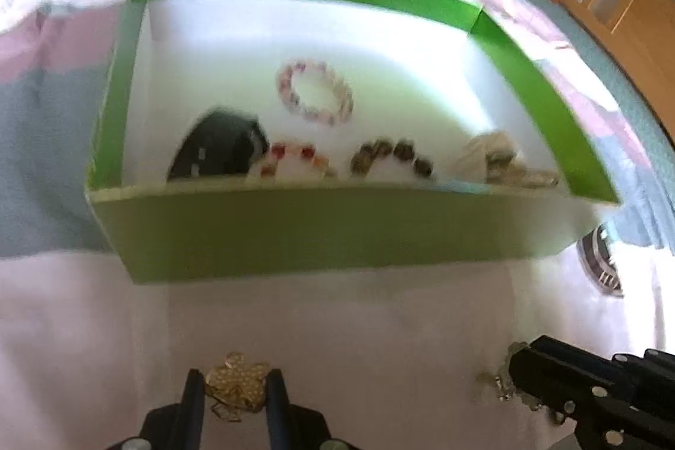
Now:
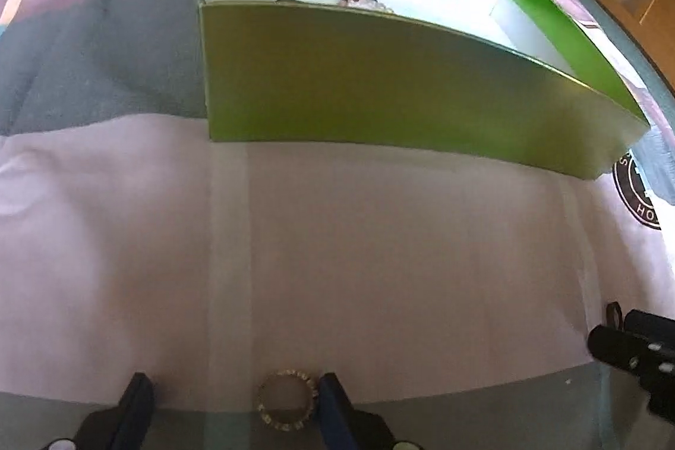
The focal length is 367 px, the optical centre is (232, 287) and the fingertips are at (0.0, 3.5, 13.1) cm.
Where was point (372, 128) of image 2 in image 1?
[302, 259]
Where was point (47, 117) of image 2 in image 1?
out of view
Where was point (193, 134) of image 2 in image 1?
[115, 277]
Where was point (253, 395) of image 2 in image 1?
out of view
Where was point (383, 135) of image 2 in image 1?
[314, 264]
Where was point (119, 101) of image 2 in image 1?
[45, 232]
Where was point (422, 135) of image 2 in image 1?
[357, 259]
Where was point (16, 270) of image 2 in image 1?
out of view
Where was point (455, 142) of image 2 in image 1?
[394, 258]
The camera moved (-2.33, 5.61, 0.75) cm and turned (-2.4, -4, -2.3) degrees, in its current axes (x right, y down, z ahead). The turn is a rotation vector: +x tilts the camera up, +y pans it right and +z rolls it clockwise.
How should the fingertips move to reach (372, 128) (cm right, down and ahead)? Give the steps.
Match in image 1: (302, 259)
Lens distortion: too large to triangulate
Estimated depth ≈ 14.5 cm
Right of the camera ≈ 6.3 cm
Down from the camera ≈ -7.2 cm
Offset = (right, down, depth) - fingertips = (6.3, -7.2, 14.5) - (0.0, 3.5, 13.1) = (6.3, -10.7, 1.4) cm
Would closing now pinch that exact spot? no
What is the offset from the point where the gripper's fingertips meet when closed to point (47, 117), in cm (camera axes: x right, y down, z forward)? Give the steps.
Match in image 1: out of view, so can't triangulate
Estimated depth ≈ 16.5 cm
Right of the camera ≈ -10.0 cm
Down from the camera ≈ -9.2 cm
Offset = (right, down, depth) - fingertips = (-10.0, -9.2, 16.5) - (0.0, 3.5, 13.1) = (-10.0, -12.7, 3.4) cm
Would closing now pinch that exact spot? no
